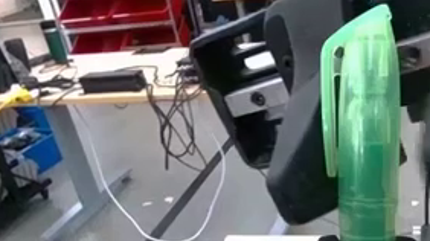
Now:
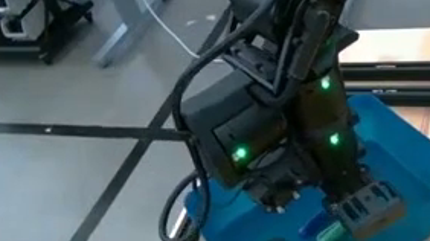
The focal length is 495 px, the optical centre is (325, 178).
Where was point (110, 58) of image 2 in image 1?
[59, 236]
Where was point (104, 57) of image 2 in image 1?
[53, 234]
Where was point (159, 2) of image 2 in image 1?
[118, 182]
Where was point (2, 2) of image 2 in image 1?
out of view
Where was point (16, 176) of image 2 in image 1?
out of view
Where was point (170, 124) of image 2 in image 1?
out of view
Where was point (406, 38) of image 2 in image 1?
out of view
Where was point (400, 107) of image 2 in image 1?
out of view
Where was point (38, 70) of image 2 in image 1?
out of view
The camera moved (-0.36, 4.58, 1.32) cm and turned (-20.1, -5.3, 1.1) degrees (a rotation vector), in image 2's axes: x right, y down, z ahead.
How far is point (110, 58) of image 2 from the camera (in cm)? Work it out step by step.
Match in image 1: (59, 236)
Lens distortion: small
With the camera's turn undone = (59, 236) rotated by (20.1, 5.3, -1.1) degrees = (111, 66)
Shift in y = 66 - 58 = 8 px, too small to triangulate
Depth ≈ 266.4 cm
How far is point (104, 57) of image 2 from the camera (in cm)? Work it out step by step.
Match in image 1: (53, 234)
Lens distortion: small
With the camera's turn undone = (53, 234) rotated by (20.1, 5.3, -1.1) degrees = (105, 64)
Shift in y = 64 - 57 = 7 px, too small to triangulate
Depth ≈ 264.2 cm
